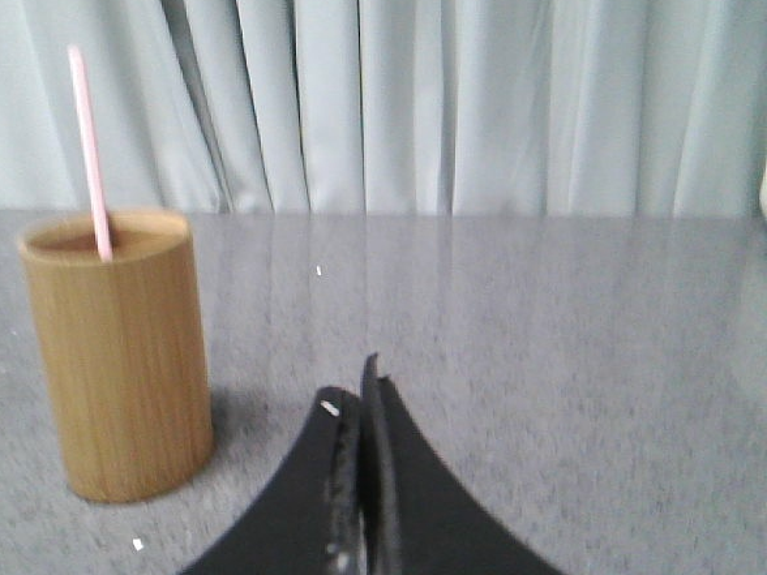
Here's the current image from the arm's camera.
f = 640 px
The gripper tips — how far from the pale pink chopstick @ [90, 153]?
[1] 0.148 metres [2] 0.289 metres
[2] 0.289 metres
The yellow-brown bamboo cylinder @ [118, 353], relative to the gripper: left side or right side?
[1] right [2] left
[2] left
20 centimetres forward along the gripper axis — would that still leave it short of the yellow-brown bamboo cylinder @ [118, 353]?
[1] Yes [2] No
[2] No
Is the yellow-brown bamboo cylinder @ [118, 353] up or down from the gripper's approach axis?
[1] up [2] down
[2] down
